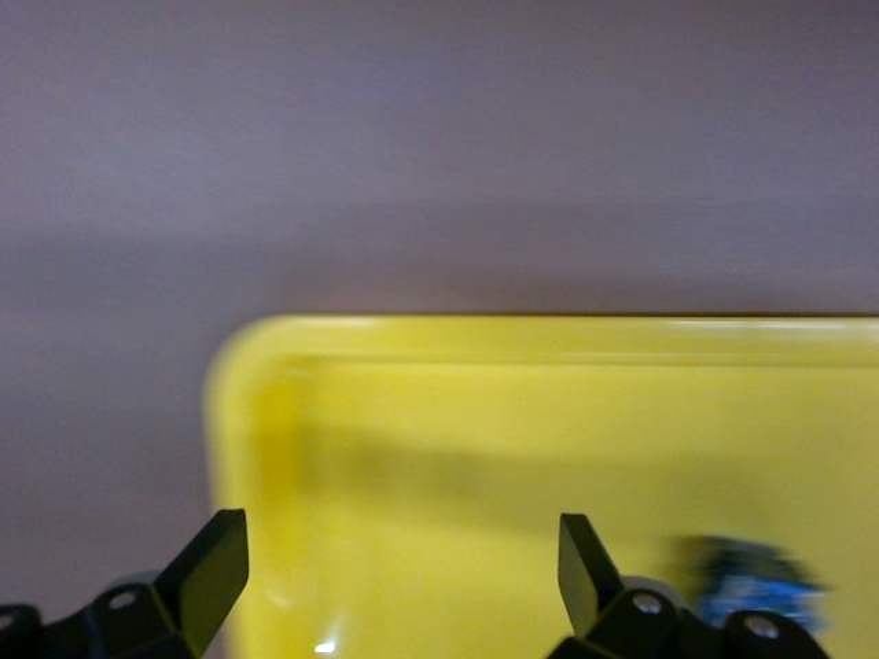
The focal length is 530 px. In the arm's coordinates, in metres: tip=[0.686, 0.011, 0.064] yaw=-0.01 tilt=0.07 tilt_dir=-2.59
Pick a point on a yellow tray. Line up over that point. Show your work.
Yellow tray: at (404, 459)
Going straight down, the gripper lands at: (424, 451)
Offset right in the picture ≈ -0.009 m
Offset up in the picture ≈ -0.004 m
Picture right, in the arm's axes = (cos(yaw), sin(yaw)) = (cos(-0.01), sin(-0.01)) = (1.000, -0.010)
Picture up, in the arm's axes = (-sin(yaw), cos(yaw)) = (0.010, 1.000)
Move = offset right * picture right + offset up * picture up = -0.009 * (1.000, -0.010) + (-0.004) * (0.010, 1.000) = (-0.009, -0.004) m
Target = tip + move = (0.686, 0.011) + (-0.009, -0.004) = (0.677, 0.007) m
Length of the move = sqrt((-0.009)^2 + (-0.004)^2) = 0.010 m
Already lined up (within 0.02 m)? 0.010 < 0.02, so yes
